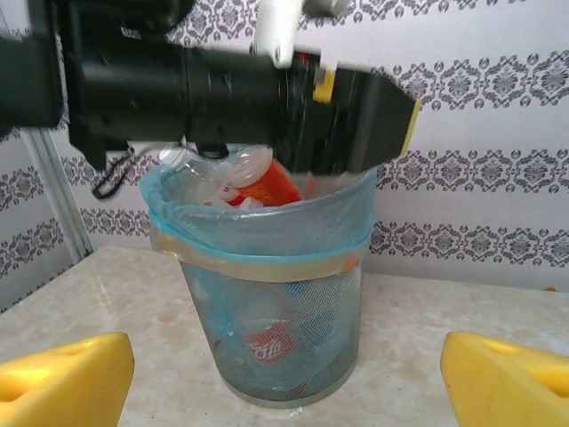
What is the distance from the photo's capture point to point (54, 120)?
14.7 cm

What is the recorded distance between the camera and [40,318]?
2.163 feet

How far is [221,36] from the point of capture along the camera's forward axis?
1.951 ft

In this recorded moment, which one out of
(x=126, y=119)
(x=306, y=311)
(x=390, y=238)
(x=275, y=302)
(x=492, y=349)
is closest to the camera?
(x=492, y=349)

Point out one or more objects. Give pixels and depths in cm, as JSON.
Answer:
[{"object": "blue bag", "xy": [258, 222], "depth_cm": 30.3}]

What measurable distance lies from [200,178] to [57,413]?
0.398 meters

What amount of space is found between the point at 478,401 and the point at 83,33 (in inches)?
7.97

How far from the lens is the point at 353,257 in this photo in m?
0.365

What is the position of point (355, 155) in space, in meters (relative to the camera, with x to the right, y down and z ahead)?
(0.042, -0.037, 0.209)

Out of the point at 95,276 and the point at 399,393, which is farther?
the point at 95,276

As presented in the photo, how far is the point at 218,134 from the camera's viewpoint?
0.197 metres

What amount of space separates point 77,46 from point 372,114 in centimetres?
15.1

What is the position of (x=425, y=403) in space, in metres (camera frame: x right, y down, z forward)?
(0.173, 0.229, 0.427)

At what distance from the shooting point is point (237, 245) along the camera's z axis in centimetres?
31.4

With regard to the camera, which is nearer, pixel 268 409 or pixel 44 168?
pixel 268 409

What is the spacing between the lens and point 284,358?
0.395 metres

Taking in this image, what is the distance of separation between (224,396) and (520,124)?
22.64 inches

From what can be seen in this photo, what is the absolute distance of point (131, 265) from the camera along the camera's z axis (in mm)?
804
